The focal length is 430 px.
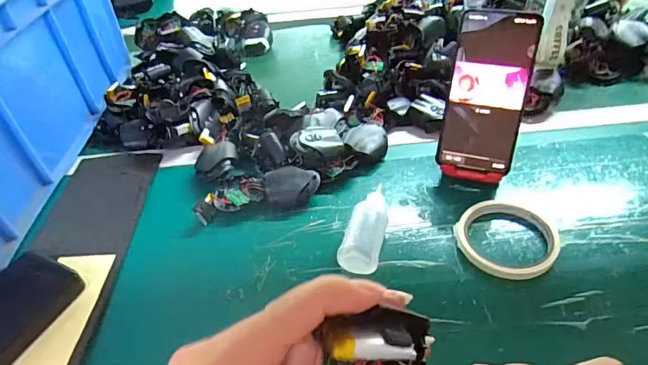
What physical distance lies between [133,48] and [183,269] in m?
0.528

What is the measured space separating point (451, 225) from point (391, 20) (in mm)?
383

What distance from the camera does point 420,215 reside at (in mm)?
459

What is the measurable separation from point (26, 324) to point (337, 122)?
386 mm

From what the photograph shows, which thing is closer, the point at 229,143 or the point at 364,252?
the point at 364,252

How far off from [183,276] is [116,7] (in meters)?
0.824

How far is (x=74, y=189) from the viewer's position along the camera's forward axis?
52.5cm

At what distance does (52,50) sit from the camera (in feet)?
1.821

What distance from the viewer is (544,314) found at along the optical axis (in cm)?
37.3

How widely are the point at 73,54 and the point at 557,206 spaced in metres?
0.645

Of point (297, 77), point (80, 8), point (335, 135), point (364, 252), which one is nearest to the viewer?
point (364, 252)

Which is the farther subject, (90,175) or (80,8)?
(80,8)

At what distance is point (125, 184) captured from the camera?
0.521 meters

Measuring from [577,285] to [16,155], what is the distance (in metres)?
0.585

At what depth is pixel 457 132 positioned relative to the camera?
468mm

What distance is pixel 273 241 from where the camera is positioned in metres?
0.445

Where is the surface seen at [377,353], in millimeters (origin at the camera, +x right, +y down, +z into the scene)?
(18, 59, 149)

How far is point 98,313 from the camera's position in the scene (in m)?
0.397

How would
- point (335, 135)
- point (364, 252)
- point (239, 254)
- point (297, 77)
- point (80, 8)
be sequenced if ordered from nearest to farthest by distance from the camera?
point (364, 252)
point (239, 254)
point (335, 135)
point (80, 8)
point (297, 77)

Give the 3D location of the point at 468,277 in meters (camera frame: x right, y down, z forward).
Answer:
(0.133, 0.088, 0.399)

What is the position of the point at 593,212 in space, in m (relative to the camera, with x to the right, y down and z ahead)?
(0.280, 0.031, 0.450)

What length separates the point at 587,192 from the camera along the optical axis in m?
0.463

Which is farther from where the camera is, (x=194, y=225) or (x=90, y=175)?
(x=90, y=175)
